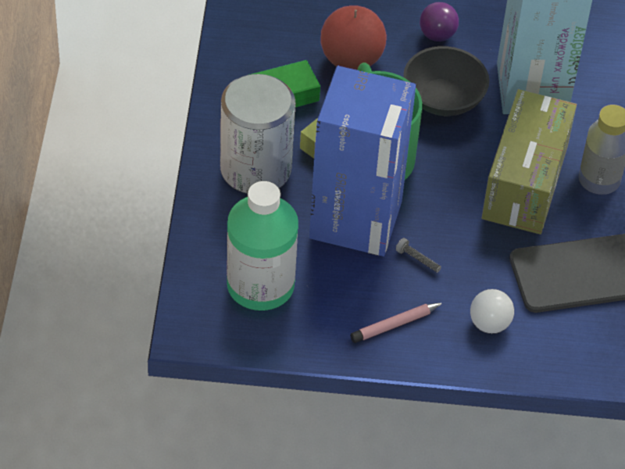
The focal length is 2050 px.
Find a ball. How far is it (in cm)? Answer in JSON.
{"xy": [491, 311], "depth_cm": 198.6}
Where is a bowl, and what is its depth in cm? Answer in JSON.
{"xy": [448, 80], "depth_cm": 221.8}
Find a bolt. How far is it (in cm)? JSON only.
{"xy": [416, 255], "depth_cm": 206.0}
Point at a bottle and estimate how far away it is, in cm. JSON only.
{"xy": [605, 152], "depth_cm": 208.1}
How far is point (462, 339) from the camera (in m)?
2.011
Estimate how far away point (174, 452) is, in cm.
262.3
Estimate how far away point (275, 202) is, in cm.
192.7
